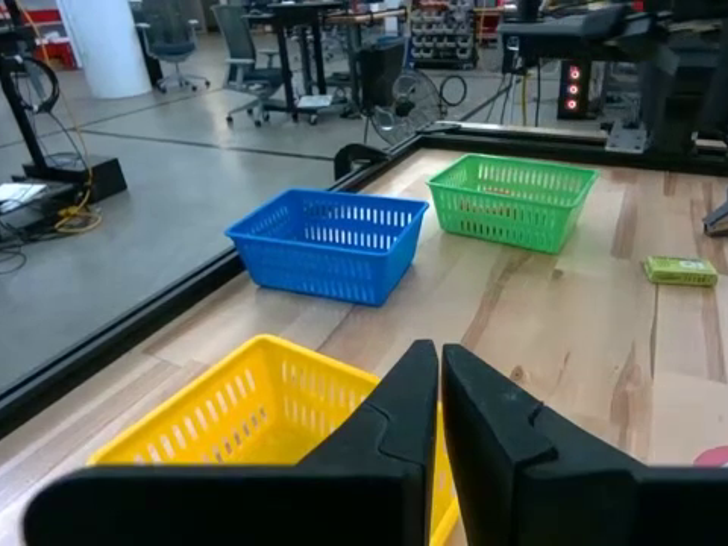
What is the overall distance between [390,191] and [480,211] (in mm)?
208

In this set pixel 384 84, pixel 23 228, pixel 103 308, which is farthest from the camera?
pixel 384 84

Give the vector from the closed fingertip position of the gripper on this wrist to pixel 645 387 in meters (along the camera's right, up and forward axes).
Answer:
(0.196, -0.067, 0.248)

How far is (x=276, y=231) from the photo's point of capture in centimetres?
53.8

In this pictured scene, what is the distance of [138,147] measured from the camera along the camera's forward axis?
11.167 feet

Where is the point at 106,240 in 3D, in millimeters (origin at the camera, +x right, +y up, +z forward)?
(-1197, 152, 2354)

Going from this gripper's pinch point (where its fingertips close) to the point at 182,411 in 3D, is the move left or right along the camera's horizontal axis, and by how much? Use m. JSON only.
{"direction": "left", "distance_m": 0.115}

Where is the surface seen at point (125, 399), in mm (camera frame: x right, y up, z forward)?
(-185, -98, 389)

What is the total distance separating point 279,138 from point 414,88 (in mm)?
958

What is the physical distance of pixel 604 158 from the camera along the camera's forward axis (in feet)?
2.477

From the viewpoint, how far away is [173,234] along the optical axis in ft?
7.590

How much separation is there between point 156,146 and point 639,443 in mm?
3624

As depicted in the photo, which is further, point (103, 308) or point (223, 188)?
point (223, 188)

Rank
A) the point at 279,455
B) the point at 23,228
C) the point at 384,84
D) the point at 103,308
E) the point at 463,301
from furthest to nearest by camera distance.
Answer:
the point at 384,84, the point at 23,228, the point at 103,308, the point at 463,301, the point at 279,455

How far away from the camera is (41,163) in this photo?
2.761m

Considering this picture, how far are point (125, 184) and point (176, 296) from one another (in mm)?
2778

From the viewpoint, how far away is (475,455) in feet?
0.242

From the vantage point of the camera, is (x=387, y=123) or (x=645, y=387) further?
(x=387, y=123)

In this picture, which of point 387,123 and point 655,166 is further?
point 387,123

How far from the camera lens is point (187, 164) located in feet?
10.045

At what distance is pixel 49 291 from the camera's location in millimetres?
2045

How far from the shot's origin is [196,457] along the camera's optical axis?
0.947 ft

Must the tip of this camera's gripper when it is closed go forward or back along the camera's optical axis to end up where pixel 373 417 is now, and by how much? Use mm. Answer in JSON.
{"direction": "back", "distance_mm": 38}

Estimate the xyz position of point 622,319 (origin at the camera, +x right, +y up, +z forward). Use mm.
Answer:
(232, -41, 425)

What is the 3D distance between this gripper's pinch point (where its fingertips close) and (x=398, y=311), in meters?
0.363

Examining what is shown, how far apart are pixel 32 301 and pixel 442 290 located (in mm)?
2047

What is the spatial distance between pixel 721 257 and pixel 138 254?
2175 mm
